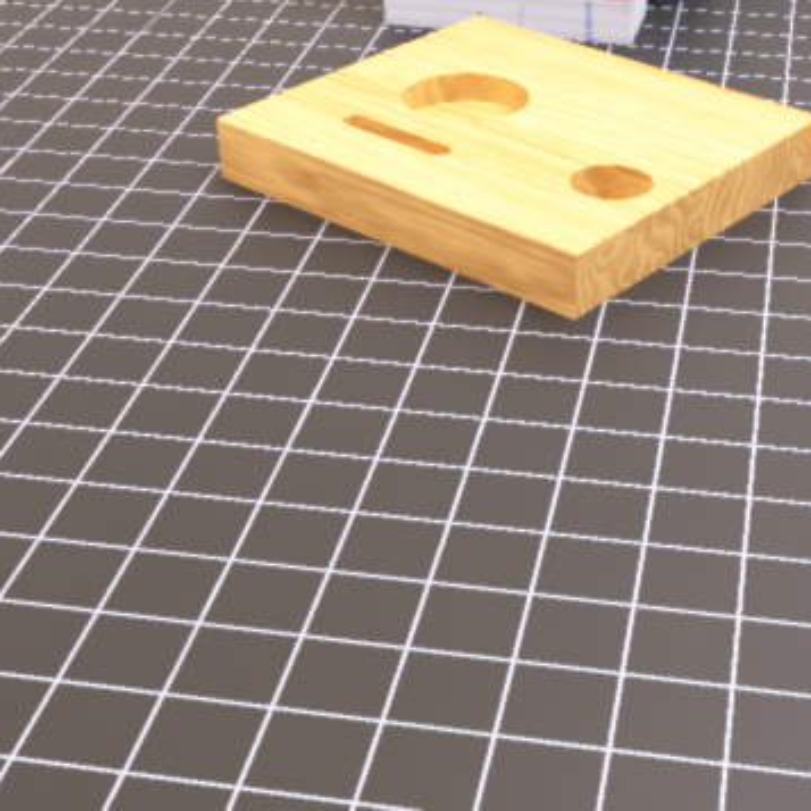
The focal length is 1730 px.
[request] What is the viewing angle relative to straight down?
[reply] around 58 degrees
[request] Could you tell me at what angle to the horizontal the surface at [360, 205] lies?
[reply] around 90 degrees
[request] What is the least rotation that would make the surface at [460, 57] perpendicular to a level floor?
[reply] around 90 degrees
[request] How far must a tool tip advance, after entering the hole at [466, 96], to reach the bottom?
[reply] around 8 millimeters
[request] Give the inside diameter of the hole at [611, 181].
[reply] around 20 millimeters
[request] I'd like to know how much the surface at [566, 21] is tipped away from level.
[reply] around 90 degrees
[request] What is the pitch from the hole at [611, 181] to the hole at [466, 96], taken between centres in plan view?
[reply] around 63 millimeters
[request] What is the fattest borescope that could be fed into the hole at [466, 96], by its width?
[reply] around 34 millimeters
